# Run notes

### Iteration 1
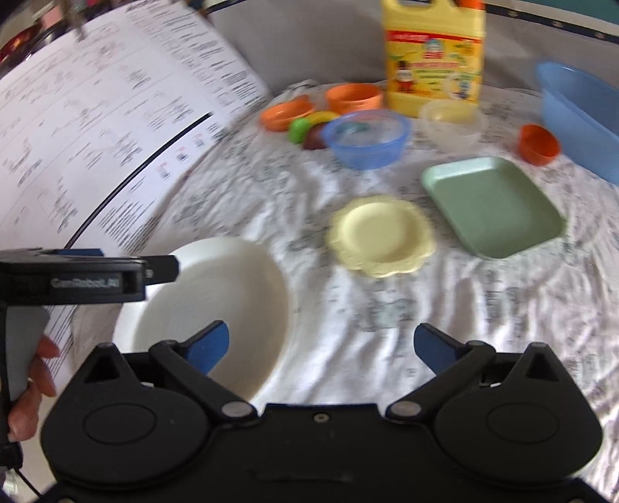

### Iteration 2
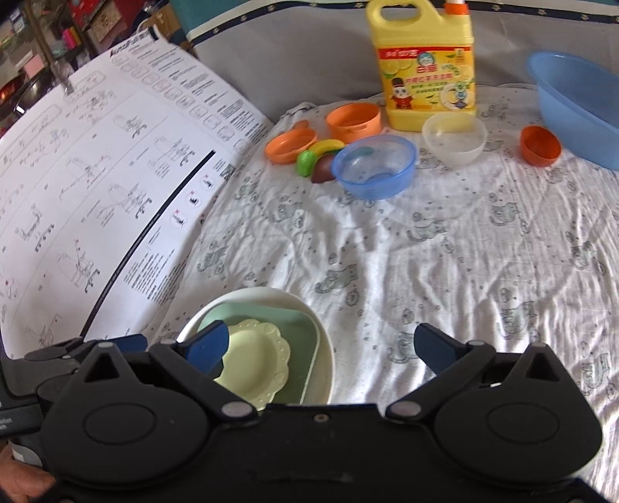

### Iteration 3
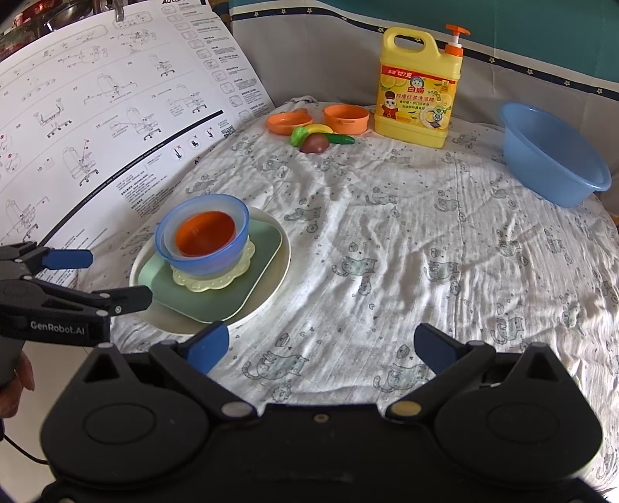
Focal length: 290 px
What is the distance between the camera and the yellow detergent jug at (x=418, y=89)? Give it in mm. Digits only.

435

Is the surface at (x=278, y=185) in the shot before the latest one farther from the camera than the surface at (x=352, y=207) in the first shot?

yes

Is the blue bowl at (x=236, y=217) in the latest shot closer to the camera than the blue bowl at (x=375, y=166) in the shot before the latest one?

yes

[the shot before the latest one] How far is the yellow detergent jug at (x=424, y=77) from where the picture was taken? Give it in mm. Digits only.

339

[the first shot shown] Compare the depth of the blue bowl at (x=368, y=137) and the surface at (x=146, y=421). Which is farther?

blue bowl at (x=368, y=137)

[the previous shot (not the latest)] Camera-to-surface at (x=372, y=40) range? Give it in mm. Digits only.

327

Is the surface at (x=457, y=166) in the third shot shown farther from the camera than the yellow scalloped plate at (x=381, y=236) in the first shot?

yes

